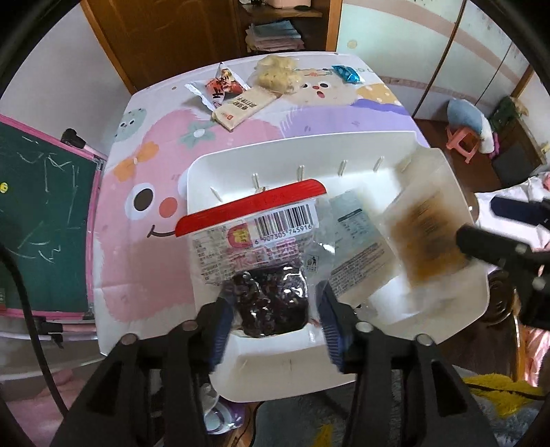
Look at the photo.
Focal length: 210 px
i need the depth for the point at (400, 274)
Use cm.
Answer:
approx. 24.4 cm
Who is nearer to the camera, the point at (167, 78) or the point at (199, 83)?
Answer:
the point at (199, 83)
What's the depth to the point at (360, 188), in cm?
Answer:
approx. 28.2 cm
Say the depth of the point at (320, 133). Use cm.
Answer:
approx. 31.8 cm
